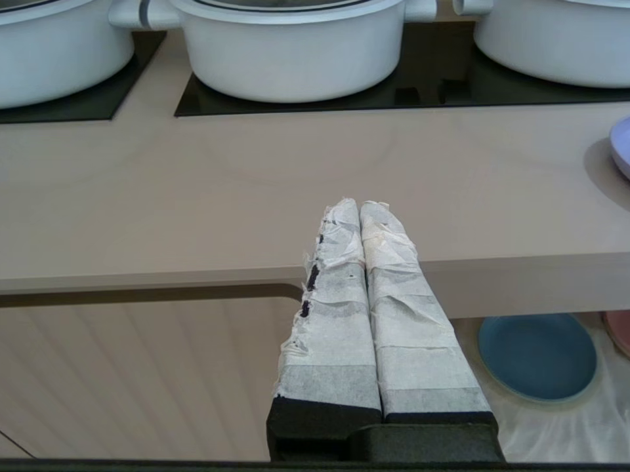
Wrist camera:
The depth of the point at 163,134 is 52.7cm.
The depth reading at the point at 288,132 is 52.3cm.
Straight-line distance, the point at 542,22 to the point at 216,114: 44.6cm.
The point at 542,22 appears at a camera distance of 56.0cm.
